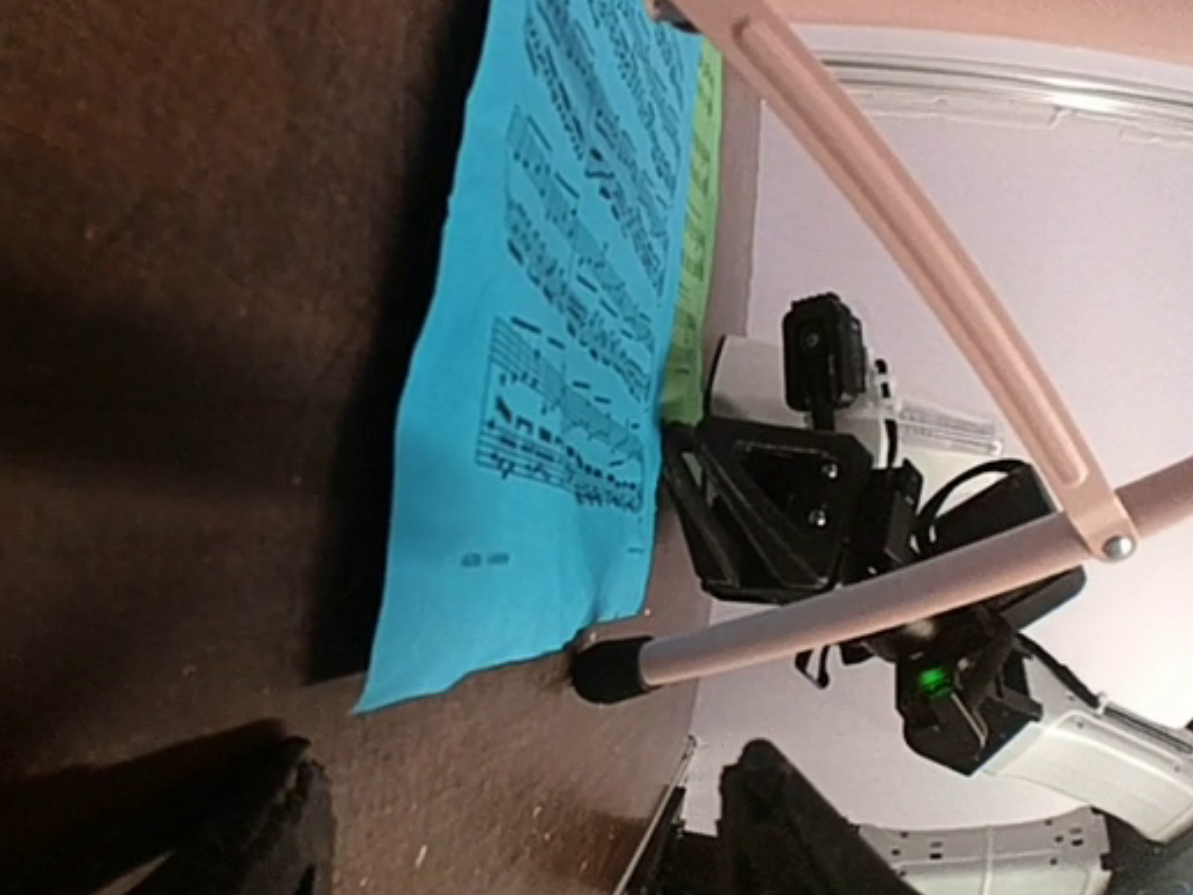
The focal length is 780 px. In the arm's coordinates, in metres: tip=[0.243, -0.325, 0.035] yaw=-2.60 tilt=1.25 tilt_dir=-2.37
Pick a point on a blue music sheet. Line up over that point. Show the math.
Blue music sheet: pixel (528, 424)
Where the gripper would land: (334, 732)
Error right in the picture ~ 0.070 m
Error up in the picture ~ 0.029 m
Picture right, in the arm's axes = (cos(yaw), sin(yaw)) = (cos(-2.60), sin(-2.60)) = (-0.857, -0.516)
Picture up, in the arm's axes = (-sin(yaw), cos(yaw)) = (0.516, -0.857)
Move = error right * picture right + error up * picture up = 0.070 * (-0.857, -0.516) + 0.029 * (0.516, -0.857) = (-0.045, -0.061) m
New position = tip + move = (0.243, -0.325) + (-0.045, -0.061) = (0.198, -0.386) m
Distance to move = sqrt((-0.045)**2 + (-0.061)**2) = 0.076 m
Lined up before moving (within 0.02 m)? 0.076 >= 0.02, so no
